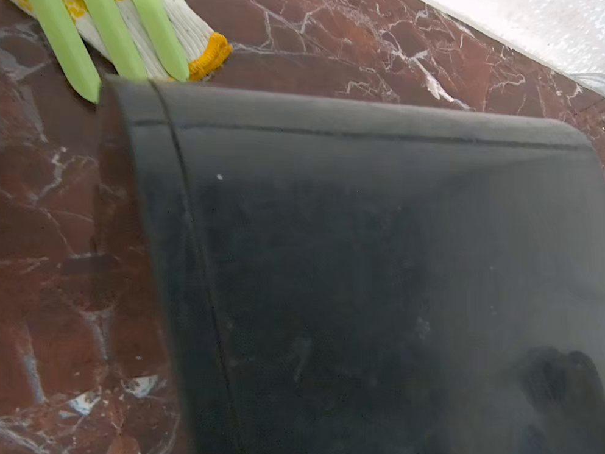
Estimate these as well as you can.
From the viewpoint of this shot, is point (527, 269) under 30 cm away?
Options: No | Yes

Yes

